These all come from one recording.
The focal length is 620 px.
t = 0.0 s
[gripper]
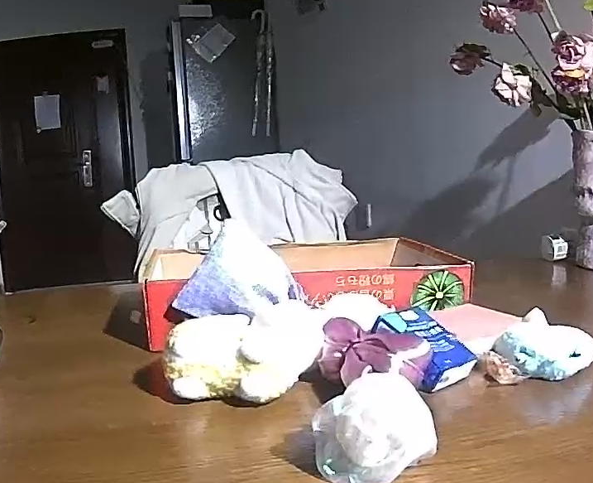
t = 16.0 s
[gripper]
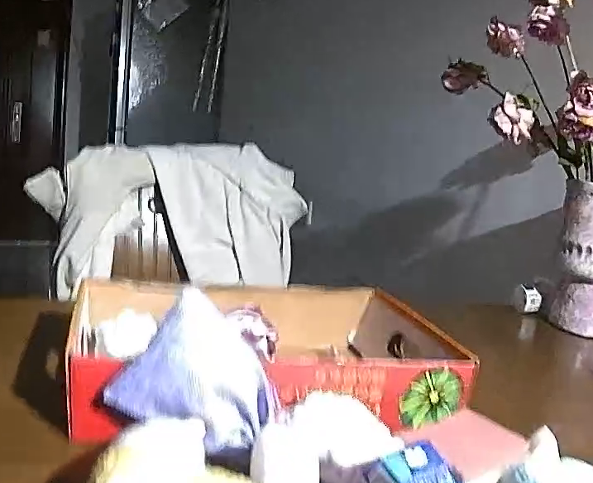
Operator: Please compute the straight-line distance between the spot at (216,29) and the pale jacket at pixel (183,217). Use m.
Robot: roughly 2.22 m
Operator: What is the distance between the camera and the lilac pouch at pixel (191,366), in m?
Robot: roughly 0.40 m
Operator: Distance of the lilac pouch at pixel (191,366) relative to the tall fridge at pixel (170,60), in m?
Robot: roughly 3.13 m
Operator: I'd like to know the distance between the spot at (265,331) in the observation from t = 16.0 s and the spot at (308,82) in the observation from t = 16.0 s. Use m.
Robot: roughly 1.81 m
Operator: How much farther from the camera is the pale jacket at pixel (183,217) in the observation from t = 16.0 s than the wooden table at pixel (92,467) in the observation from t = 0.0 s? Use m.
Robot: 1.01 m
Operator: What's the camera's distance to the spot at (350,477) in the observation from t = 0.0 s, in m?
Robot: roughly 0.32 m
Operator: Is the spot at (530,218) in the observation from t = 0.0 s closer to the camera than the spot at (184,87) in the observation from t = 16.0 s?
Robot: yes
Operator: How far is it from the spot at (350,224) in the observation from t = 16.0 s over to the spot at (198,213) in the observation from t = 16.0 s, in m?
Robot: roughly 0.71 m
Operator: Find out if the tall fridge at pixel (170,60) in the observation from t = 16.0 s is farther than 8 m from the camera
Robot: no
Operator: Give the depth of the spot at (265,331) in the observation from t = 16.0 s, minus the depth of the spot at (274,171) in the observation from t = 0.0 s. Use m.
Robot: -0.94 m
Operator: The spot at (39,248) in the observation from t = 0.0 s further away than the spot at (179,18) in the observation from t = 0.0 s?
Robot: yes
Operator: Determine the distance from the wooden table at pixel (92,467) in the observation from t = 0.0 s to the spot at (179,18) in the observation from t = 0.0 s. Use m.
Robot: roughly 3.39 m
